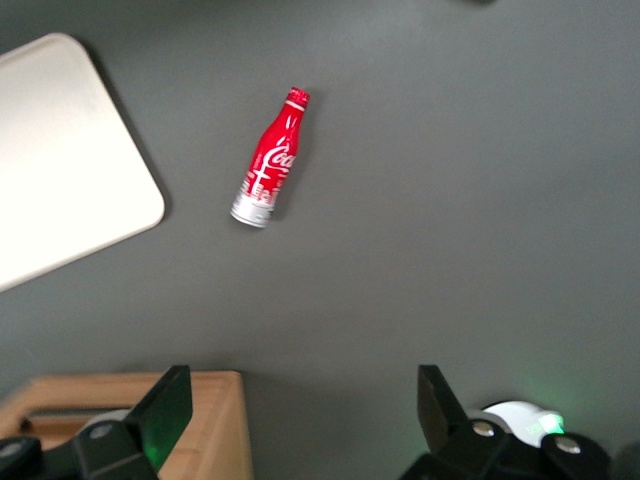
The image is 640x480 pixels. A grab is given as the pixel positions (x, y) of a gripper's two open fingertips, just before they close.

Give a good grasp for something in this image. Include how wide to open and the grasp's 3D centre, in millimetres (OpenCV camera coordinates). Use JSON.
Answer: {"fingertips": [[249, 146], [298, 168]], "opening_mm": 71, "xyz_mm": [-68, -112, 523]}

